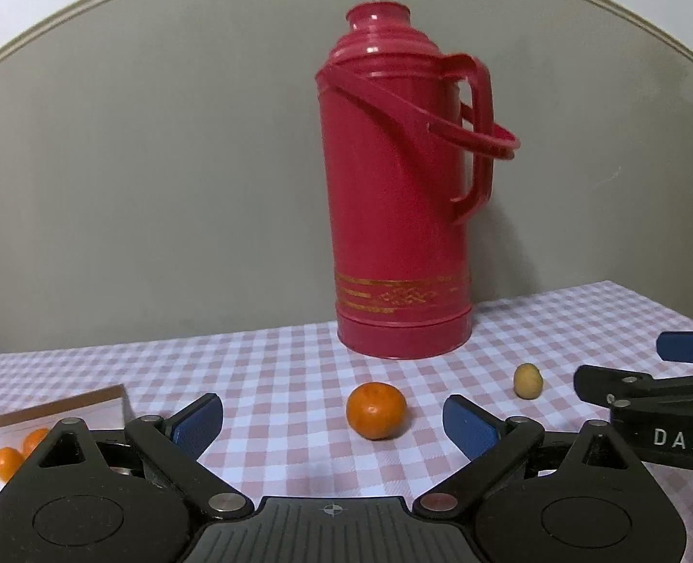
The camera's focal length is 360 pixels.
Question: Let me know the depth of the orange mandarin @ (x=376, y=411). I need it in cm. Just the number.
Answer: 21.8

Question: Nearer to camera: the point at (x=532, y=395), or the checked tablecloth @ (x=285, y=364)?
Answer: point at (x=532, y=395)

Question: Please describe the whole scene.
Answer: A tall red flask with handles stands on a checked cloth in front of a plain greyish wall. An orange fruit and a small yellowish-green oval object sit in front of it, and part of a box holding more orange fruit shows at the left. Black gripper parts fill the bottom of the view.

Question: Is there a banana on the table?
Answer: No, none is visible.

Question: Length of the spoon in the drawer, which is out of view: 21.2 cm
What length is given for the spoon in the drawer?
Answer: The spoon's length is given as 21.2 cm.

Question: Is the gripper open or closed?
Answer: The gripper is open.

